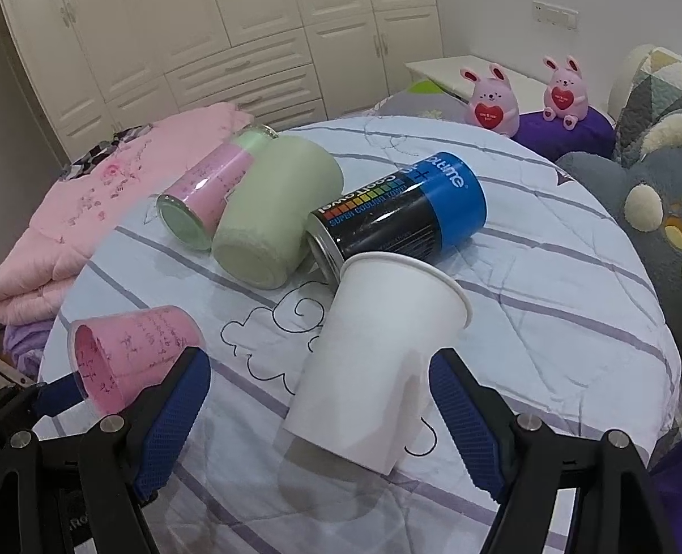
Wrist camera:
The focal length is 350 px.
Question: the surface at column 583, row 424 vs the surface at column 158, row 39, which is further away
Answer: The surface at column 158, row 39

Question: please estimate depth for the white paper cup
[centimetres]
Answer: ~13.7 cm

